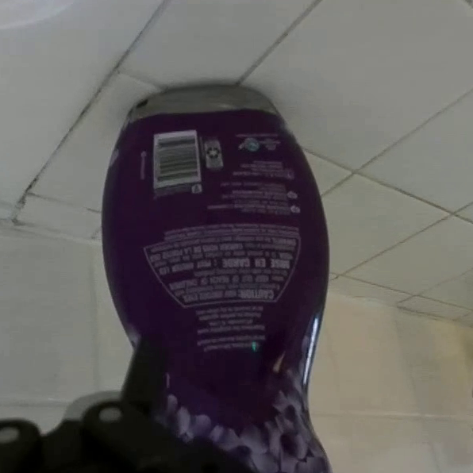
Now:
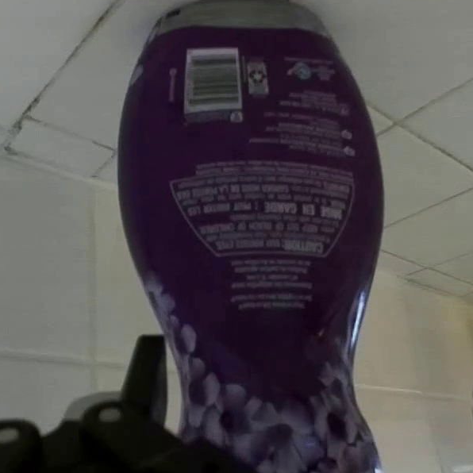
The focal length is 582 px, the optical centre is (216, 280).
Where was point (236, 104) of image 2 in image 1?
[196, 177]
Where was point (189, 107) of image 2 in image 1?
[157, 183]
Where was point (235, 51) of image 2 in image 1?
[194, 133]
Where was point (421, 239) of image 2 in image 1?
[402, 269]
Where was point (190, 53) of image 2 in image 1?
[157, 137]
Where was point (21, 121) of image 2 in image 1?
[24, 197]
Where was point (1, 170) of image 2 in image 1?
[10, 240]
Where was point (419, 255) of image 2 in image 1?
[404, 284]
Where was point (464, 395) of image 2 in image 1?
[463, 414]
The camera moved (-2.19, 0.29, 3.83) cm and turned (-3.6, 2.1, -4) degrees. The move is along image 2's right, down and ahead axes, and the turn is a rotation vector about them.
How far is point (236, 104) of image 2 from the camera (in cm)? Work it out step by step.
In image 1: (196, 177)
Lens distortion: small
Corrected for the turn = (196, 177) rotated by (3.6, -2.1, 4) degrees = (183, 137)
Shift in x = 183 − 236 = -53 px
Pixels from centre = 183 − 216 = -33 px
Depth = (focal length × move right − pixels from centre × move ahead) ÷ shift = (582 × (-2.19) − (-33) × 3.83) ÷ (-53) = (-1274.58 − (-126.39)) ÷ (-53) = -1148.19 ÷ (-53) = 21.7 cm
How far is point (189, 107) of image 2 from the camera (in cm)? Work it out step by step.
In image 1: (157, 183)
Lens distortion: small
Corrected for the turn = (157, 183) rotated by (3.6, -2.1, 4) degrees = (143, 140)
Shift in x = 143 − 189 = -46 px
Pixels from centre = 143 − 216 = -73 px
Depth = (focal length × move right − pixels from centre × move ahead) ÷ shift = (582 × (-2.19) − (-73) × 3.83) ÷ (-46) = (-1274.58 − (-279.59)) ÷ (-46) = -994.99 ÷ (-46) = 21.6 cm
